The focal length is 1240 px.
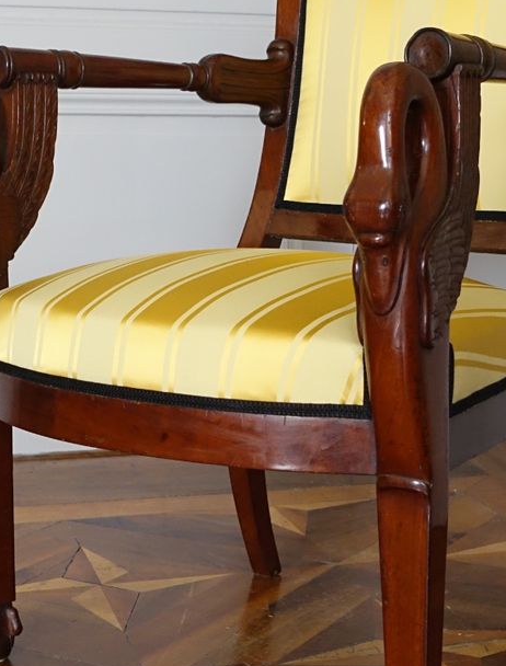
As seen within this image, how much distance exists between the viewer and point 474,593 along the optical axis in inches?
68.7

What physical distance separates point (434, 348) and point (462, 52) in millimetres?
263

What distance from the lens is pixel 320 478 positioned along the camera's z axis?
2311mm

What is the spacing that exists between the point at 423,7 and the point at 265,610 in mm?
823

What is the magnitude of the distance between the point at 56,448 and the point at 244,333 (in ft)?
4.64

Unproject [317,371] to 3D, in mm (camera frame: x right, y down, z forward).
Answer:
(57, 35, 1102)

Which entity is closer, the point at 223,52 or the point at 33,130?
the point at 33,130

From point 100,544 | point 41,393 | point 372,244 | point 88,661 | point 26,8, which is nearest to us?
point 372,244

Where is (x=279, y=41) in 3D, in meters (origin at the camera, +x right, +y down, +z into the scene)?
(0.04, -0.40, 1.70)

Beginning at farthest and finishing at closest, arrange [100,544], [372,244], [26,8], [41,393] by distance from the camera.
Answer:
[26,8], [100,544], [41,393], [372,244]

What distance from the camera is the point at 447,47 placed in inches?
42.1

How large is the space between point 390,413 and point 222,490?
1.18 m

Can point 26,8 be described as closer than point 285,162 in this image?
No

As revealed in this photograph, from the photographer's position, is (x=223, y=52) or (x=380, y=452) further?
(x=223, y=52)

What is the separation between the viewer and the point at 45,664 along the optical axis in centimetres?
151

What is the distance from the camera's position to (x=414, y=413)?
1.07 m

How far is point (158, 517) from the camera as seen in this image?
2.07 meters

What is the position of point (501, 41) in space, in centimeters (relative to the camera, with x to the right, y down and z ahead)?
(31, -36, 152)

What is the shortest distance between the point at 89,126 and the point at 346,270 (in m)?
1.15

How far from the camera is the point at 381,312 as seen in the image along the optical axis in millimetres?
1046

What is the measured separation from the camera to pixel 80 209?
242cm

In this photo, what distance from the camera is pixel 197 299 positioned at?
47.6 inches

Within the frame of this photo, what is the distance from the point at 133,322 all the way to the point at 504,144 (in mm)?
569
